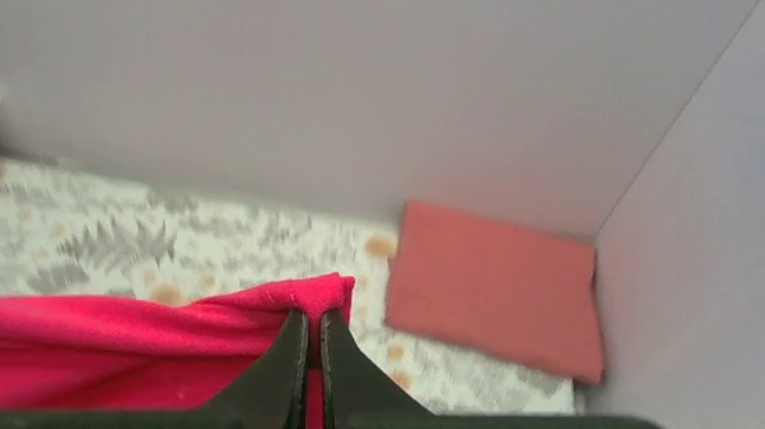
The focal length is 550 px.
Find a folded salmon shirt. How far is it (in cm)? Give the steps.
Position in the image: (494, 288)
Endpoints: (390, 261), (598, 316)
Size in pixels = sqrt((598 - 390)**2 + (316 - 261)**2) = 215 px
Physical size ~ 27.1 cm
Distance = focal length * physical size / size in pixels = 550 * 27.1 / 215 = 69.3 cm
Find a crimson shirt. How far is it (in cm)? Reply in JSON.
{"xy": [85, 336], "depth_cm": 18.4}
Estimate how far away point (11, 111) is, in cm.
79.2
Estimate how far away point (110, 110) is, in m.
0.754
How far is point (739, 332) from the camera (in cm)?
44.8
